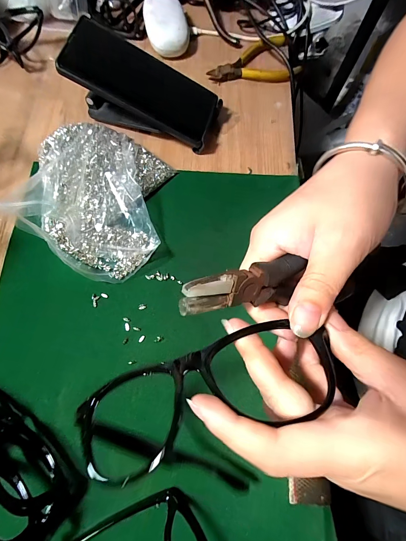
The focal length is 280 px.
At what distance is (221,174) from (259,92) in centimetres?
14.2

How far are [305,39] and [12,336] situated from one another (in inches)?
21.43

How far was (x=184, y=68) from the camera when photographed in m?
0.40

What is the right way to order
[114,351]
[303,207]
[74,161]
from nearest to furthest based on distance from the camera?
[303,207]
[114,351]
[74,161]

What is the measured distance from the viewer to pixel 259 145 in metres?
0.35

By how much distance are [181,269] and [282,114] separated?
246mm

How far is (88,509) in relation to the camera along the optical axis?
21.5 cm

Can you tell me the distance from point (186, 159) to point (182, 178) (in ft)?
0.10

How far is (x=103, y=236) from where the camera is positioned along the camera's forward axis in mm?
293

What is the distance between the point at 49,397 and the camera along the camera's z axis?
24.3cm

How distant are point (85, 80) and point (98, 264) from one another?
0.610 ft

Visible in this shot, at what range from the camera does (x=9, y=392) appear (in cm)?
24.1

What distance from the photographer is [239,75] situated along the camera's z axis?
38.4 cm

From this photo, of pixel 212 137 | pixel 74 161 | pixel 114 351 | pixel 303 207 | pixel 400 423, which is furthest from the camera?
pixel 212 137

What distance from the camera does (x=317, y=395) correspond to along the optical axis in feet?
0.55

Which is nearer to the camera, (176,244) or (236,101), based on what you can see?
(176,244)

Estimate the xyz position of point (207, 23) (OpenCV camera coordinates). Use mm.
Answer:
(6, -380, 454)

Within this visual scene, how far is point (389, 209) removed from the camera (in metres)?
0.14

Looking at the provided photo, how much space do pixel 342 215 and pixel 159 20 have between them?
1.309 feet

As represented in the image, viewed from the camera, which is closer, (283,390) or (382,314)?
(283,390)

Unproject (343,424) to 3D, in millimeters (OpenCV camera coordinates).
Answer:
(55, 61, 111)

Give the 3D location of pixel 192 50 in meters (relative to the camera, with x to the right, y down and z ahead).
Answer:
(-0.015, -0.305, 0.407)

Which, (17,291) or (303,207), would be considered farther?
(17,291)
